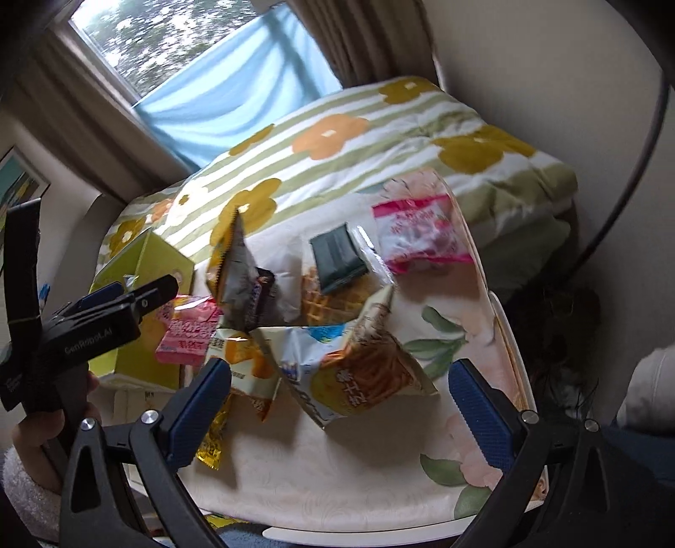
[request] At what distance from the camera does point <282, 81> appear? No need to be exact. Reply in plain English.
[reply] About 106cm.
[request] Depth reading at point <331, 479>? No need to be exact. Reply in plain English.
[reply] It's about 21cm away.
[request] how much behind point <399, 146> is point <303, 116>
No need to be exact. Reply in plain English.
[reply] The gap is 27cm.
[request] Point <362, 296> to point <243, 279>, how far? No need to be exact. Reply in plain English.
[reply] Best guess: 13cm.
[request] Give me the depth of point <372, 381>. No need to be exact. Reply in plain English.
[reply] Approximately 18cm.
